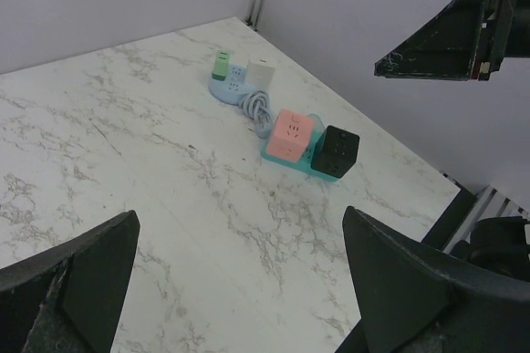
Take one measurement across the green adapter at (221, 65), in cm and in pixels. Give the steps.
True size ≈ 5.7 cm
Edges: (218, 79), (225, 51)
Apparent size = √((225 - 218)² + (79 - 51)²) = 29 px
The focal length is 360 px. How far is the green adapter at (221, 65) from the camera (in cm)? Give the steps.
Depth = focal length × true size / apparent size = 360 × 5.7 / 29 = 70.8 cm
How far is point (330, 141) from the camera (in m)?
0.586
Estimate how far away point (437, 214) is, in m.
0.670
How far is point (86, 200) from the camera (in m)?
0.517
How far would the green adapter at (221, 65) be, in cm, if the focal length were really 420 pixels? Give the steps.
Depth = focal length × true size / apparent size = 420 × 5.7 / 29 = 82.6 cm
